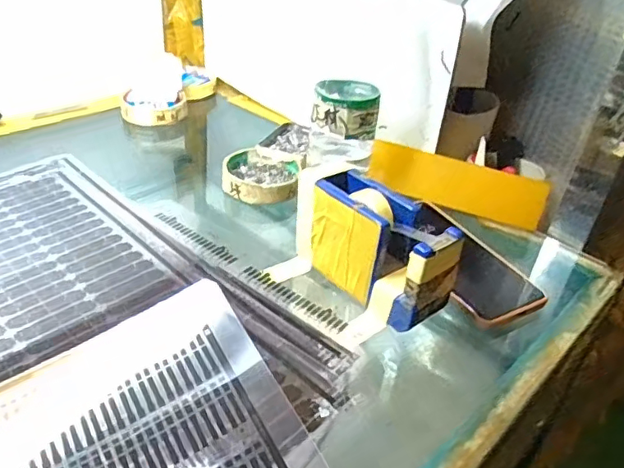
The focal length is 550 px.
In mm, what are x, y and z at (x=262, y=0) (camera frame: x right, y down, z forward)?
(-65, -305, 711)

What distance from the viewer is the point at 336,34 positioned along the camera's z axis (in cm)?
64.4

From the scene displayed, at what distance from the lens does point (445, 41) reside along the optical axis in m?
0.521

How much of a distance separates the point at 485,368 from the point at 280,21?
50.3 centimetres

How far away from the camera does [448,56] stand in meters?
0.526

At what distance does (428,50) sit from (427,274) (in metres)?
0.266

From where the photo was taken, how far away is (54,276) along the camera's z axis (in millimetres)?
435

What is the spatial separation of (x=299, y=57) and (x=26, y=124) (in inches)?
13.85

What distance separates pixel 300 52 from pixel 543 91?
0.301 meters

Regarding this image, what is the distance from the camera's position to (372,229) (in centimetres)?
40.0

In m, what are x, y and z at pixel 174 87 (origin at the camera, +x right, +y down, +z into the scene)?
(-0.184, -0.196, 0.729)

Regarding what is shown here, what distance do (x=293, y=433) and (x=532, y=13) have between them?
508 mm

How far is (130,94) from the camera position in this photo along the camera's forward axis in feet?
2.374

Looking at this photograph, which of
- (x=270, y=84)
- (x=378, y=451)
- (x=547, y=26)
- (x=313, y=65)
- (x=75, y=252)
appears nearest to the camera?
(x=75, y=252)

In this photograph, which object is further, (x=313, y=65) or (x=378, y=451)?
(x=313, y=65)

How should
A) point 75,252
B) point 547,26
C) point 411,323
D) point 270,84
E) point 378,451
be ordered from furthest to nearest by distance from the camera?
point 270,84, point 547,26, point 378,451, point 75,252, point 411,323

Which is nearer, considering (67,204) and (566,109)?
(67,204)

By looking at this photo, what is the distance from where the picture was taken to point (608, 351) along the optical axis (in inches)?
41.40

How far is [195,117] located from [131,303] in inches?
20.98

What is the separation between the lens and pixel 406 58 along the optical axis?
1.869 ft

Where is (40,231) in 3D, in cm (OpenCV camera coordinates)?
(-23.9, -0.2, 48.1)

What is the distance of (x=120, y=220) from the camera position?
0.505 metres

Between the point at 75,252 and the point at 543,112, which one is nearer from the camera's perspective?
the point at 75,252
